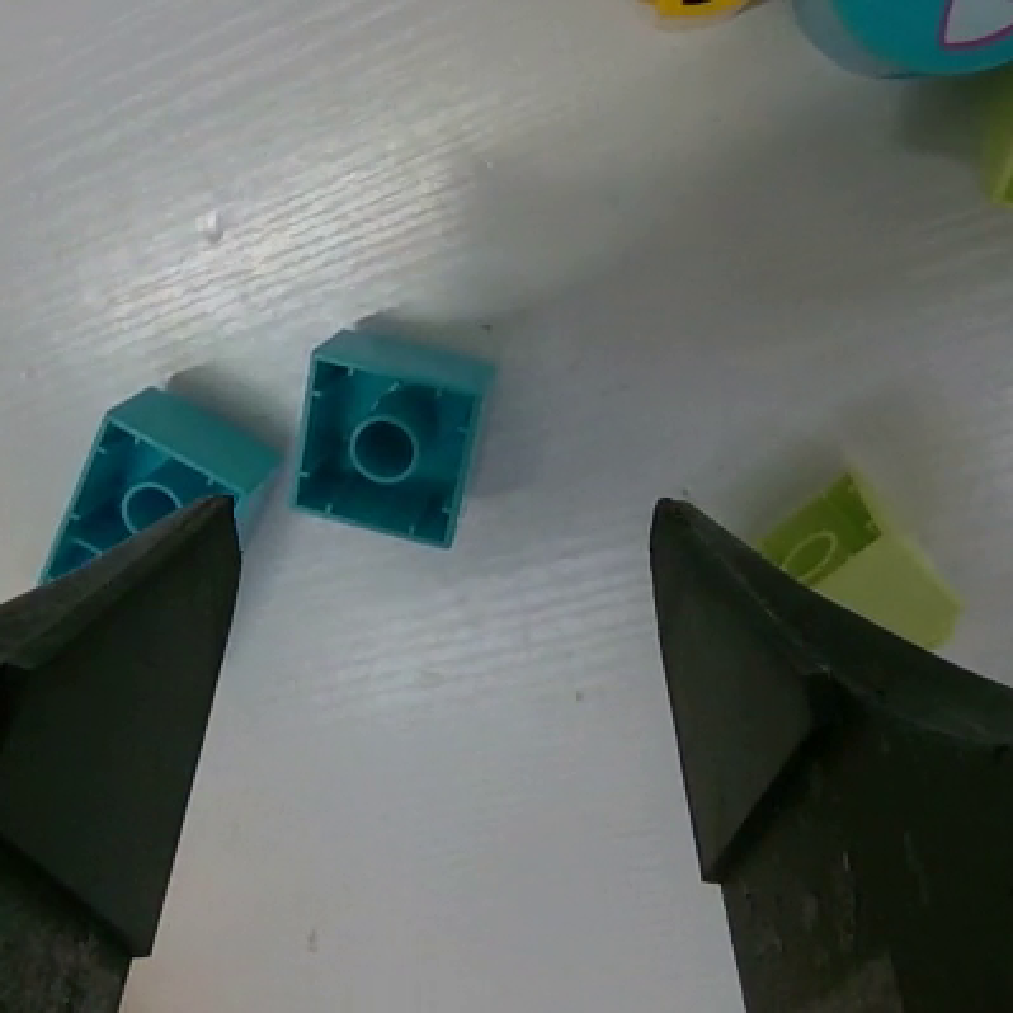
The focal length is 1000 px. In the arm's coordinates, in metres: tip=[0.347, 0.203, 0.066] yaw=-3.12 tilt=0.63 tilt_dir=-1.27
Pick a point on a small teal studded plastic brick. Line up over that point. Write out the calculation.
Small teal studded plastic brick: at (392, 407)
Where the gripper would land: (504, 426)
Error right in the picture ≈ -0.017 m
Error up in the picture ≈ 0.008 m
Picture right, in the arm's axes = (cos(yaw), sin(yaw)) = (cos(-3.12), sin(-3.12)) = (-1.000, -0.022)
Picture up, in the arm's axes = (-sin(yaw), cos(yaw)) = (0.022, -1.000)
Move = error right * picture right + error up * picture up = -0.017 * (-1.000, -0.022) + 0.008 * (0.022, -1.000) = (0.017, -0.008) m
Target = tip + move = (0.347, 0.203) + (0.017, -0.008) = (0.364, 0.195) m
Distance to move = sqrt(0.017^2 + (-0.008)^2) = 0.019 m
Already lined up (within 0.02 m)? 0.019 < 0.02, so yes
